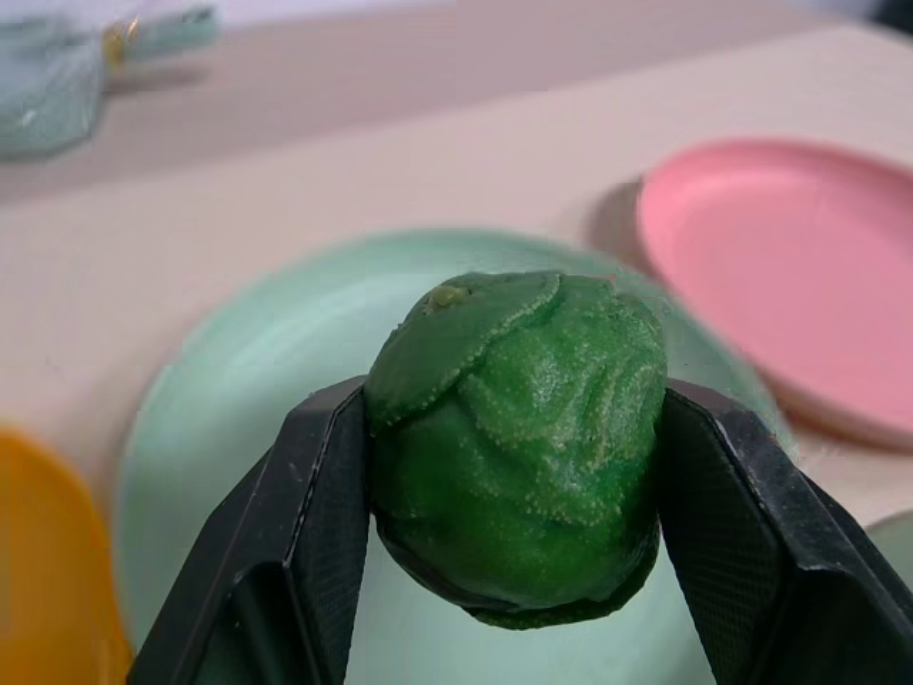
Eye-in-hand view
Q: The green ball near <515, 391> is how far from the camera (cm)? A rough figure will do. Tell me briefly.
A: Roughly 8 cm.
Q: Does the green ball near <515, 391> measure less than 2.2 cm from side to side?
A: no
